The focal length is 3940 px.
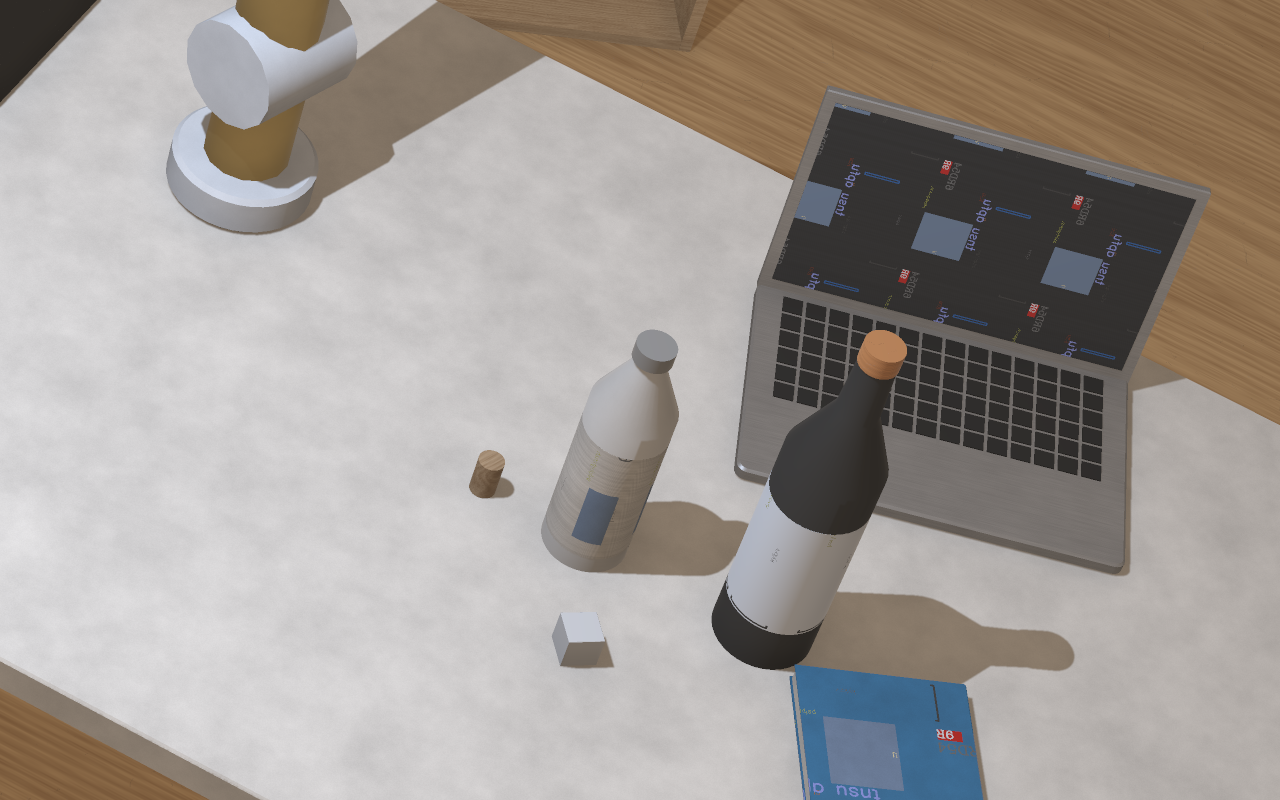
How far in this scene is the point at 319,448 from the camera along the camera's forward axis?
286.1 cm

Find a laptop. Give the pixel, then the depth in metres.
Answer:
(980, 313), 3.086 metres

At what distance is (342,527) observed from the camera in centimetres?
281.5

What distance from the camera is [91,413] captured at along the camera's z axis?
2827 mm

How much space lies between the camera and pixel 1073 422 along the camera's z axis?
3.068 meters

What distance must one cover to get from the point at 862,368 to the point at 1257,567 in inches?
20.65

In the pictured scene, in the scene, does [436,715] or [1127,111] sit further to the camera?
[1127,111]

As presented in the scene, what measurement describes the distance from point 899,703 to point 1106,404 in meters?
0.391

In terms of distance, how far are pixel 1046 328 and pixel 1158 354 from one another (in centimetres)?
138.6

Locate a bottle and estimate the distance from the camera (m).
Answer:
(614, 459), 2.762 m

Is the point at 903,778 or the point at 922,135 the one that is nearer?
the point at 903,778

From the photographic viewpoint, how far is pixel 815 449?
2691 mm

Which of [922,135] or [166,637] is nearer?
[166,637]

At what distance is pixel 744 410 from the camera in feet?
9.793

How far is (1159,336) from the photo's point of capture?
447.2cm

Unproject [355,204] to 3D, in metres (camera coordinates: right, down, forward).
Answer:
(-0.220, -0.151, 3.044)

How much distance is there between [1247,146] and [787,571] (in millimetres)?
2133

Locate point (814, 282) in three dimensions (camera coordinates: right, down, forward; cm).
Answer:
(13.6, -9.2, 307.8)

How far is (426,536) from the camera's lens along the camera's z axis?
111.42 inches
